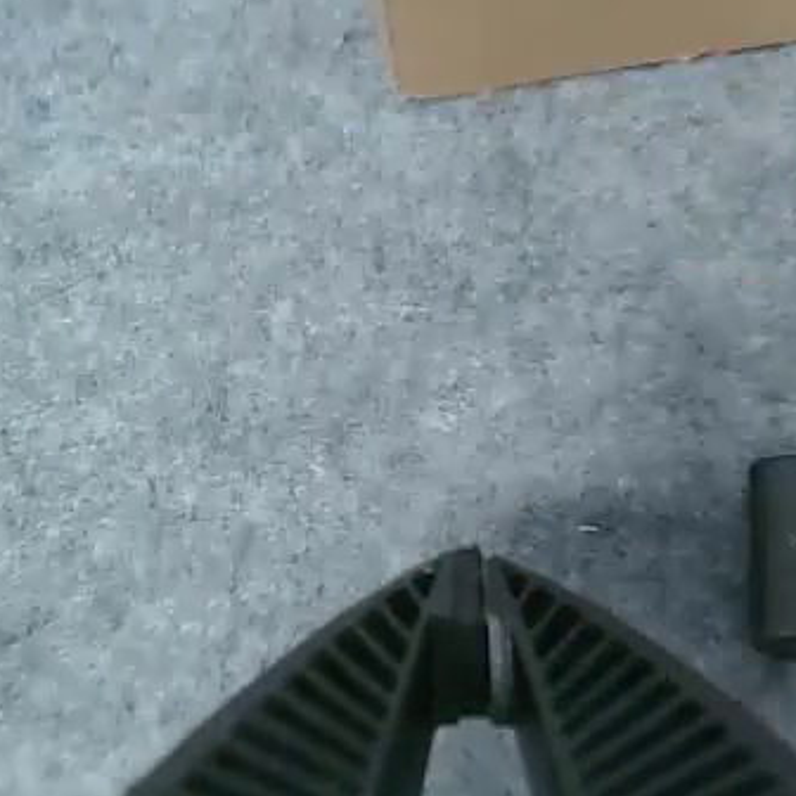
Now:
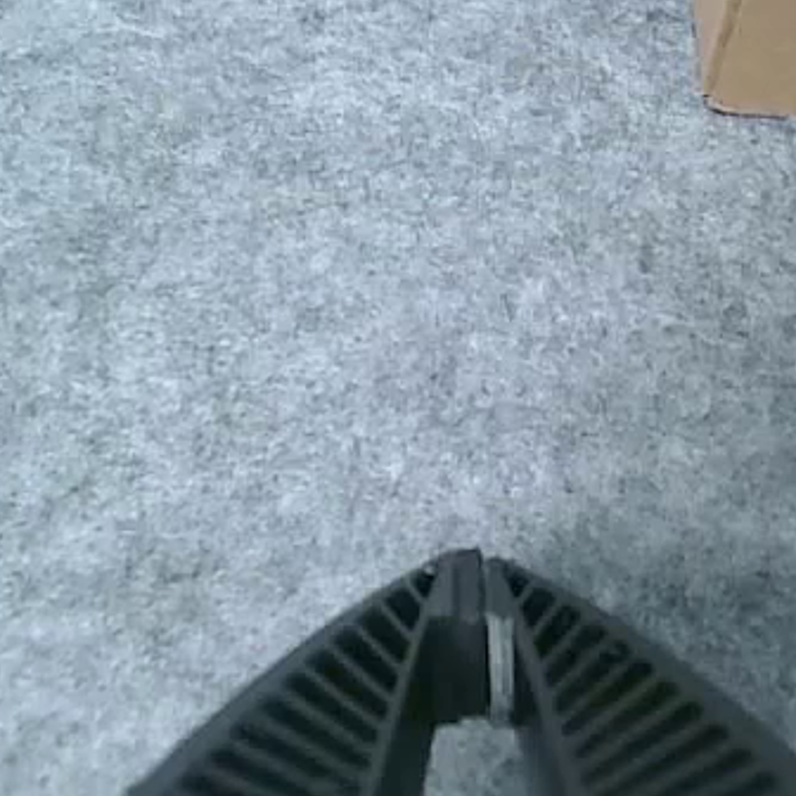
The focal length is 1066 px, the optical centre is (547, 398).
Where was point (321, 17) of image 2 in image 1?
[44, 106]
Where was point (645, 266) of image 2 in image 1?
[379, 266]
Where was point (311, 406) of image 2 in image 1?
[104, 460]
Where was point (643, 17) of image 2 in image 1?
[340, 39]
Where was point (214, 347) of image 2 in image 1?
[6, 429]
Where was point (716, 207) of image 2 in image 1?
[434, 197]
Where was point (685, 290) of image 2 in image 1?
[418, 279]
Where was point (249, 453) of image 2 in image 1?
[58, 514]
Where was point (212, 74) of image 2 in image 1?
out of view
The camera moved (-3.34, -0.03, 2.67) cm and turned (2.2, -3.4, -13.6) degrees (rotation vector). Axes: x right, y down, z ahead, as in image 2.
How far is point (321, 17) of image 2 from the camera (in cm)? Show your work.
Match in image 1: (44, 106)
Lens distortion: small
With the camera's turn undone = (44, 106) rotated by (-2.2, 3.4, 13.6) degrees = (198, 57)
Parallax in x = 198 - 321 = -123 px
Pixels from centre = 198 - 547 = -349 px
Depth = (focal length * move right - pixels from centre * move ahead) / parallax = (1066 * (-3.34) - (-349) * 2.67) / (-123) = (-3560.44 - (-931.83)) / (-123) = -2628.61 / (-123) = 21.4 cm
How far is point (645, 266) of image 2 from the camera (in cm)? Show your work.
Match in image 1: (379, 266)
Lens distortion: small
With the camera's turn undone = (379, 266) rotated by (-2.2, 3.4, 13.6) degrees = (474, 280)
Parallax in x = 474 - 645 = -171 px
Pixels from centre = 474 - 547 = -73 px
Depth = (focal length * move right - pixels from centre * move ahead) / parallax = (1066 * (-3.34) - (-73) * 2.67) / (-171) = (-3560.44 - (-194.91)) / (-171) = -3365.53 / (-171) = 19.7 cm
